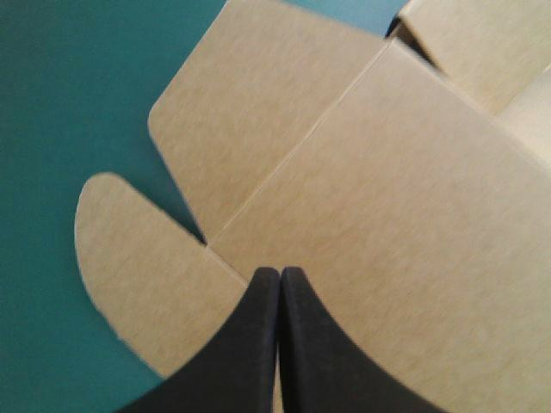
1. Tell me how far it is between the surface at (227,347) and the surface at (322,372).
about 18 millimeters
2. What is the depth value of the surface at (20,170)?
about 334 millimeters
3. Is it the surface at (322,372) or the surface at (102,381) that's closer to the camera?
the surface at (322,372)
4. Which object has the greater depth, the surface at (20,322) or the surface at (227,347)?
the surface at (20,322)
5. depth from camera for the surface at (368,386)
about 66 millimeters
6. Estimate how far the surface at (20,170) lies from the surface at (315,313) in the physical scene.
about 321 millimeters
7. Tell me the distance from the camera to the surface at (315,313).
about 92 millimeters
